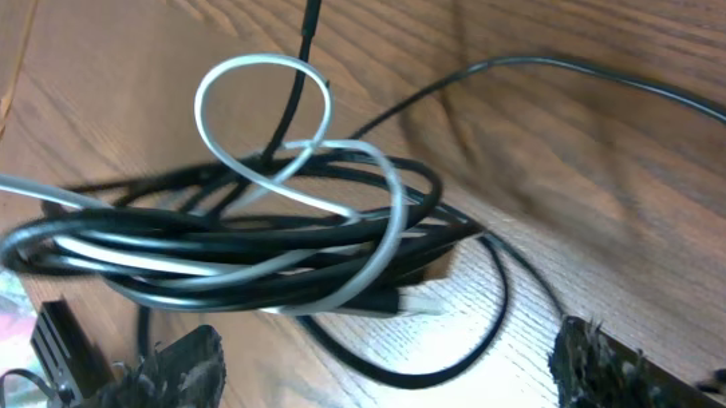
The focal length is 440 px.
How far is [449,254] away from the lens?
0.816 ft

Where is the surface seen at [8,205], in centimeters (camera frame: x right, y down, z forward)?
(-55.1, 0.2, 68.7)

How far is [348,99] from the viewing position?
30.1cm

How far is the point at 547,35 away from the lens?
22.5 centimetres

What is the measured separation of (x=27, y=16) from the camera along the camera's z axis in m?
0.69

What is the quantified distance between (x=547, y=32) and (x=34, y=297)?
2.299 ft

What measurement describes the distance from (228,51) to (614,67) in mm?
307

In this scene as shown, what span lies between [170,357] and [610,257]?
19.4cm

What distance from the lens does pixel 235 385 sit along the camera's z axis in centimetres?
34.9

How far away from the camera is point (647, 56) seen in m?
0.20

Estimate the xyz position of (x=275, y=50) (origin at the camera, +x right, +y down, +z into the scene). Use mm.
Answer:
(-70, -123, 350)

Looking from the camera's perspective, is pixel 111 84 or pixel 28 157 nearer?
pixel 111 84

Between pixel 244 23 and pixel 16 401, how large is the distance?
1081 mm

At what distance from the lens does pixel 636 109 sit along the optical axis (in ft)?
0.65

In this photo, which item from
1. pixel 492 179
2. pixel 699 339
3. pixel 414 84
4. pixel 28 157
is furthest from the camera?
pixel 28 157

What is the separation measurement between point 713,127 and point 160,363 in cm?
22.2

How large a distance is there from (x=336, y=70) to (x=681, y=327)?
250 mm

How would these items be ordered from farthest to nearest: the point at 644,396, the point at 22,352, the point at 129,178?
the point at 22,352 > the point at 129,178 > the point at 644,396

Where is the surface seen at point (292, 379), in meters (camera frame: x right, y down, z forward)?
(-0.050, 0.126, 0.312)

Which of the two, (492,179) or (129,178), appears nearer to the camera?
(492,179)

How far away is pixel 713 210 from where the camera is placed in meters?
0.18

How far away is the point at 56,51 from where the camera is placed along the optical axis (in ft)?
2.03

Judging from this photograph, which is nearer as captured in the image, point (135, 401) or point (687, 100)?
point (135, 401)
